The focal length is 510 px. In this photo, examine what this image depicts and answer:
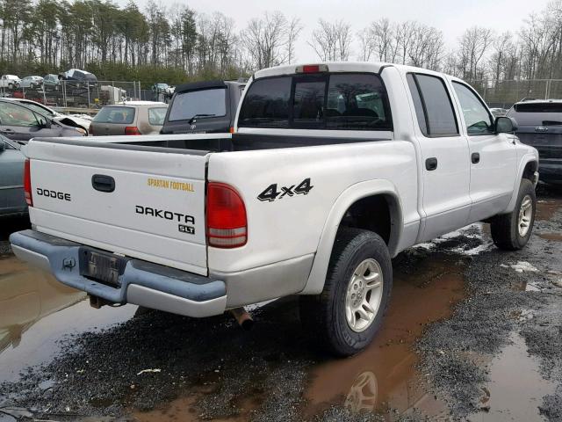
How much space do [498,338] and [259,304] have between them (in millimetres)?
1919

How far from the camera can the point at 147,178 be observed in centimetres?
279

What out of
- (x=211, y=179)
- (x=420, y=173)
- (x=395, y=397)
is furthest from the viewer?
(x=420, y=173)

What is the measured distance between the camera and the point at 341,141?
13.8 ft

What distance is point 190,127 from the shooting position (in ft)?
27.1

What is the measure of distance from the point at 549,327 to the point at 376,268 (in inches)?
60.3

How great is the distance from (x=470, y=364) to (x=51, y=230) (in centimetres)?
293

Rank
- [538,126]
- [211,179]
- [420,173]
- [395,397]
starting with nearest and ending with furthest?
[211,179], [395,397], [420,173], [538,126]

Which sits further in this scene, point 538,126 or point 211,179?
point 538,126

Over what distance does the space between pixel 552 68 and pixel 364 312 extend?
57.4m

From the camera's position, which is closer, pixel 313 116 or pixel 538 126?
pixel 313 116

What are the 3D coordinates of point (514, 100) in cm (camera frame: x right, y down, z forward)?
(1440, -680, 3161)

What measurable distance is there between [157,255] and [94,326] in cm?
153

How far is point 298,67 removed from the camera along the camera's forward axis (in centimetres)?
443

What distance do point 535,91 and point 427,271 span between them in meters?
29.8

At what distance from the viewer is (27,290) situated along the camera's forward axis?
185 inches

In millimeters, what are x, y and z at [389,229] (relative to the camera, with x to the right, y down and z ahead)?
(822, 143, 3879)

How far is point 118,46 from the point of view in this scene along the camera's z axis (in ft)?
238

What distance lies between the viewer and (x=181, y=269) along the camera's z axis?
274cm

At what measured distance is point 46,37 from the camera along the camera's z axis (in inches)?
2682

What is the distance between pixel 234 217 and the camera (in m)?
2.54

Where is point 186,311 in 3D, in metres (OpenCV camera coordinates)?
(-0.48, 0.51, 2.58)

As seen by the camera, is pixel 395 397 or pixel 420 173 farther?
pixel 420 173
